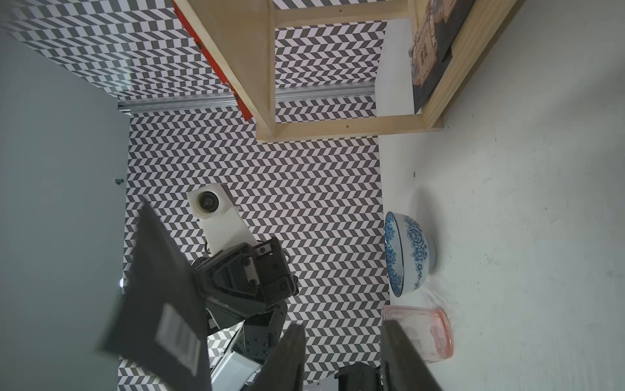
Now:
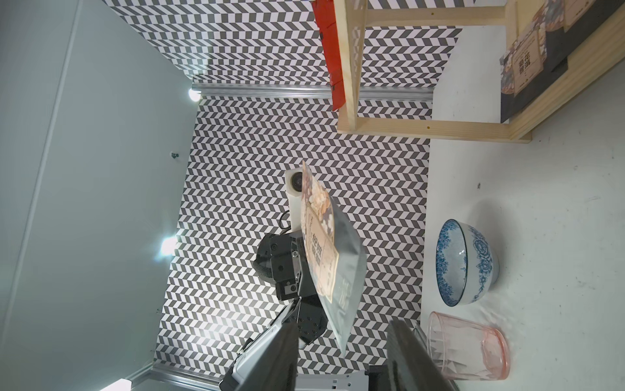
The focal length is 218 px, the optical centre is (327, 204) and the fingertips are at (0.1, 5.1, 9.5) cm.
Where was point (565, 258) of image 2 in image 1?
[477, 238]
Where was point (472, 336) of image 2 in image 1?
[420, 322]
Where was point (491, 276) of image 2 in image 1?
[428, 261]
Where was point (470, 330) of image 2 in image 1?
[417, 317]
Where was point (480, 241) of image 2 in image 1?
[414, 230]
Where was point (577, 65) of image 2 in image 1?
[457, 54]
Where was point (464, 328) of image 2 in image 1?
[411, 317]
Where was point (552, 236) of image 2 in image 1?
[466, 217]
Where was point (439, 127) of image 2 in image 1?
[359, 125]
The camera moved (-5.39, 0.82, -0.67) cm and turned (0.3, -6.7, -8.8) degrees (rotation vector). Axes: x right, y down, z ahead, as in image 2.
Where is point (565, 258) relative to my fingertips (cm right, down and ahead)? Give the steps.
In image 1: (477, 238)
Lens distortion: small
Corrected for the turn = (477, 238) rotated by (-0.3, 6.7, 8.8) degrees = (510, 269)
Disparity in x = 510 − 565 = -55 px
Pixels from centre = 510 − 327 = 183 px
Depth = (focal length × move right − pixels from centre × move ahead) ÷ disparity = (218 × (-5.39) − 183 × (-0.67)) ÷ (-55) = (-1175.02 − (-122.61)) ÷ (-55) = -1052.41 ÷ (-55) = 19.1 cm
Right of the camera ≈ 20.9 cm
Down from the camera ≈ 4.5 cm
Offset = (right, down, depth) − fingertips = (20.9, 4.5, 19.1) − (0.1, 5.1, 9.5) = (20.8, -0.6, 9.6) cm
Between the fingers? no
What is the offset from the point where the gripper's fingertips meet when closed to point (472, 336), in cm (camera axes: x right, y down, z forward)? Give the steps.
In image 1: (420, 322)
Lens distortion: small
Corrected for the turn = (420, 322) rotated by (-0.3, 6.7, 8.8) degrees = (431, 346)
Disparity in x = 431 − 472 = -41 px
Pixels from centre = 431 − 327 = 104 px
Depth = (focal length × move right − pixels from centre × move ahead) ÷ disparity = (218 × (-5.39) − 104 × (-0.67)) ÷ (-41) = (-1175.02 − (-69.68)) ÷ (-41) = -1105.34 ÷ (-41) = 27.0 cm
Right of the camera ≈ 17.8 cm
Down from the camera ≈ 15.2 cm
Offset = (right, down, depth) − fingertips = (17.8, 15.2, 27.0) − (0.1, 5.1, 9.5) = (17.7, 10.1, 17.5) cm
Between the fingers? no
